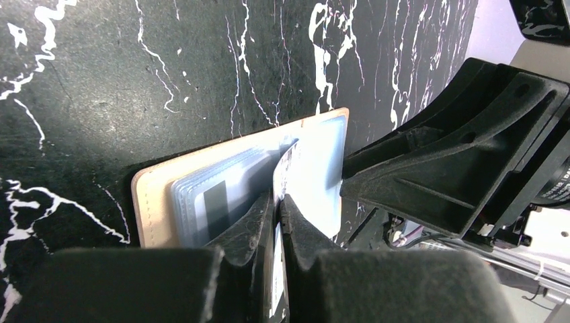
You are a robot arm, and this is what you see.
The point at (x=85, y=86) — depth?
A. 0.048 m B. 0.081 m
B. 0.081 m
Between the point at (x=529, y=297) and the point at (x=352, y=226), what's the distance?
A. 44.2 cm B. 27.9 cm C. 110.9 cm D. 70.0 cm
D. 70.0 cm
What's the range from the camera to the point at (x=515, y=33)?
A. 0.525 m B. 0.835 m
A. 0.525 m
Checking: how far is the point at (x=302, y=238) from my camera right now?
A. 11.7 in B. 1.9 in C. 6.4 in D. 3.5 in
D. 3.5 in
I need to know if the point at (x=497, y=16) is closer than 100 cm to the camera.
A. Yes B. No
A. Yes
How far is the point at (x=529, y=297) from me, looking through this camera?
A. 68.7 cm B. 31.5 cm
A. 68.7 cm
